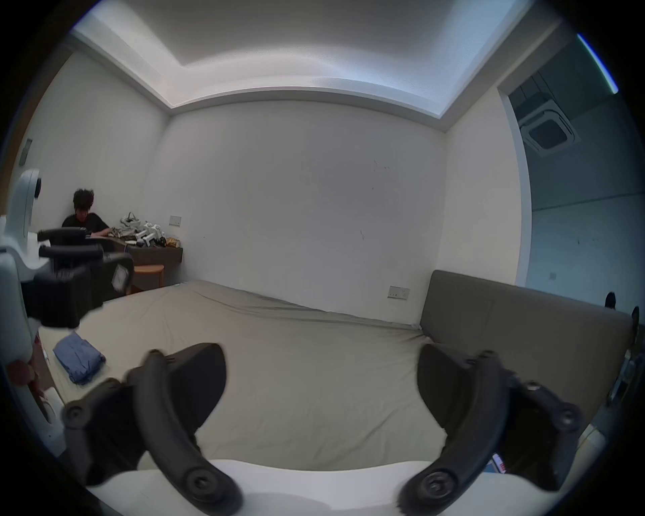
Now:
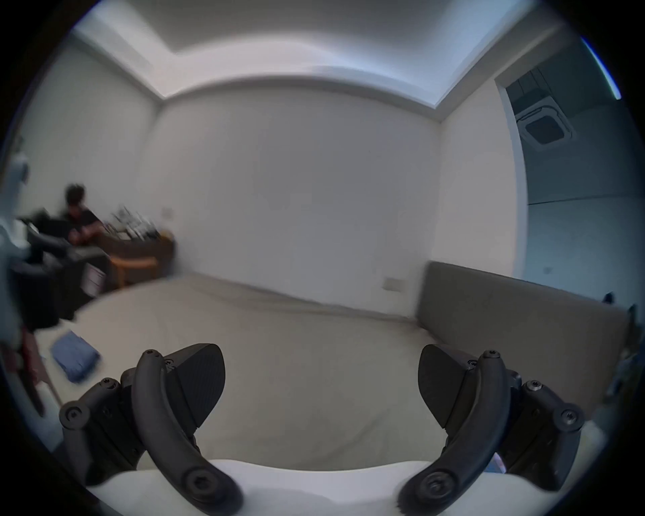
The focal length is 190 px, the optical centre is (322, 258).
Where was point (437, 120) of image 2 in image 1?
[442, 130]
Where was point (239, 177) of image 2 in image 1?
[246, 186]
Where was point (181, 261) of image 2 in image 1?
[188, 269]
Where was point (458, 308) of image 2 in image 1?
[462, 316]
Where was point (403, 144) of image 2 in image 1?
[407, 154]
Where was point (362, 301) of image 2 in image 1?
[367, 310]
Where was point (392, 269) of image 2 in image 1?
[396, 278]
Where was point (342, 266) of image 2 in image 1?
[347, 275]
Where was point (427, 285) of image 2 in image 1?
[431, 294]
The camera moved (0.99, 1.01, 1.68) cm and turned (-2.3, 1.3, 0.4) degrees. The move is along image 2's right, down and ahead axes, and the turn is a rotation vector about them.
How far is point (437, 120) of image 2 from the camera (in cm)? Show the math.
In image 1: (442, 130)
Lens distortion: too large to triangulate
Depth by eye ≈ 129.5 cm
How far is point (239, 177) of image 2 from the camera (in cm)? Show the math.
In image 1: (246, 186)
Lens distortion: too large to triangulate
Depth by eye ≈ 141.1 cm
